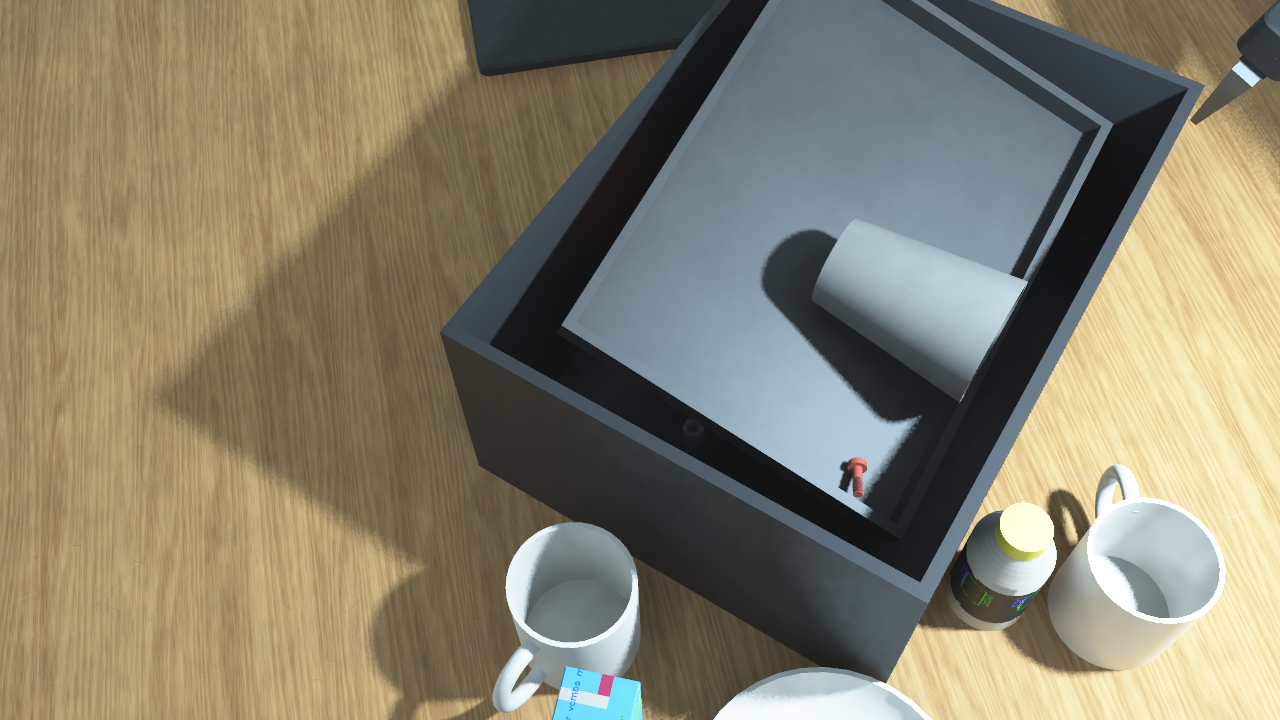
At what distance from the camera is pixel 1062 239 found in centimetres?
92.4

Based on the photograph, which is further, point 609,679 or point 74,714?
point 74,714

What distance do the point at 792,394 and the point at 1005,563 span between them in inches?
6.09

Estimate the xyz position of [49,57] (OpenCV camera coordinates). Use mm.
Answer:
(-497, -255, 1043)

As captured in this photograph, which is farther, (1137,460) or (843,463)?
(1137,460)

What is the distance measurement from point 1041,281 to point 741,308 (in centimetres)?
28.4

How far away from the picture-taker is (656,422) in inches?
33.50

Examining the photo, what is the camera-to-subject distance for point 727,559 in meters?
0.714

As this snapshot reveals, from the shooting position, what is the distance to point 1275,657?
2.501ft

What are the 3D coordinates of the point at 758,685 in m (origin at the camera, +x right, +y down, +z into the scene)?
(0.069, 0.189, 0.721)

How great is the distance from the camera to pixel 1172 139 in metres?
0.756

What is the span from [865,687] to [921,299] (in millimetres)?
230

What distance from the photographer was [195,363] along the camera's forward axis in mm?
886

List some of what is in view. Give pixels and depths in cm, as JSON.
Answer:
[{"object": "cup", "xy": [917, 302], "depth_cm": 68.7}]

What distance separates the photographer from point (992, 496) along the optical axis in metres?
0.821

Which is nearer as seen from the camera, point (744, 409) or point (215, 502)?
point (744, 409)

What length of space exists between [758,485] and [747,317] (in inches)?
5.41

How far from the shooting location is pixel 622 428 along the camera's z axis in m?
0.660
